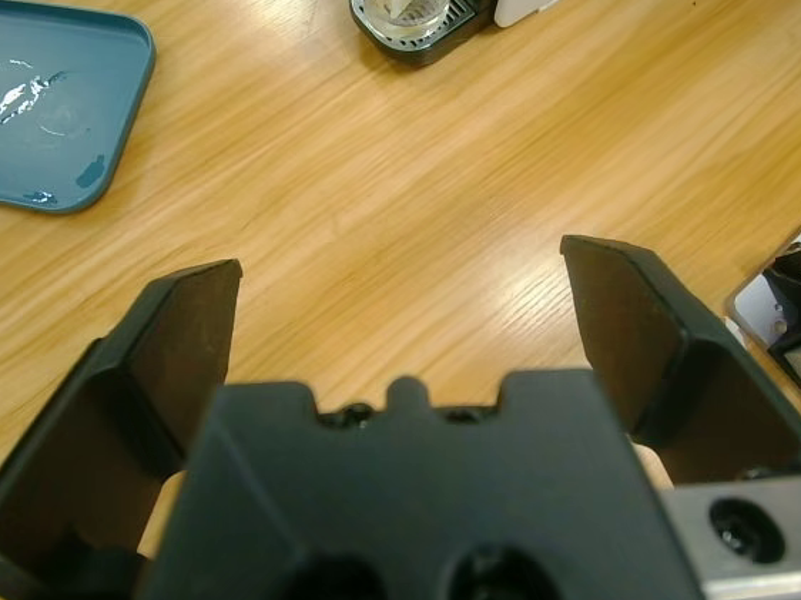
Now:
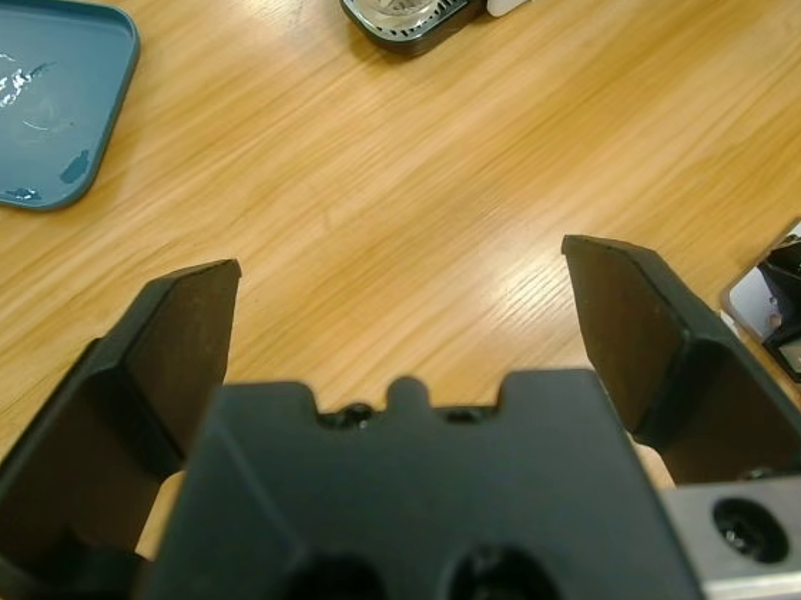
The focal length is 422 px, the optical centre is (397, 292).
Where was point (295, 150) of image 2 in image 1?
[306, 156]
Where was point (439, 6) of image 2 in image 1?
[448, 17]
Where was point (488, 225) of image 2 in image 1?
[494, 231]
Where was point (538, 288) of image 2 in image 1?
[543, 293]
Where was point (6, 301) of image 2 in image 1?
[21, 301]
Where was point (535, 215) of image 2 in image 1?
[541, 222]
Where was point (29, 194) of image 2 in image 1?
[45, 197]
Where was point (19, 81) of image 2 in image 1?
[37, 88]
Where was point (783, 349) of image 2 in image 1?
[788, 356]
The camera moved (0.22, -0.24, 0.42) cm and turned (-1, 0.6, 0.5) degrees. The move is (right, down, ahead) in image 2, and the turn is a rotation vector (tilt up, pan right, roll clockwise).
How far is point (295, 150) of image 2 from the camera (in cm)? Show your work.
In image 1: (306, 156)
Lens distortion: small
Corrected for the turn = (306, 156) rotated by (1, -0.6, -0.5) degrees = (300, 148)
Shift in x = 300 - 295 = 5 px, too small to triangulate
Depth by eye ≈ 31.8 cm
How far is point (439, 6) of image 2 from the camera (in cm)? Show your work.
In image 1: (448, 17)
Lens distortion: small
Corrected for the turn = (448, 17) rotated by (1, -0.6, -0.5) degrees = (442, 6)
Shift in x = 442 - 439 = 3 px, too small to triangulate
Depth by eye ≈ 31.2 cm
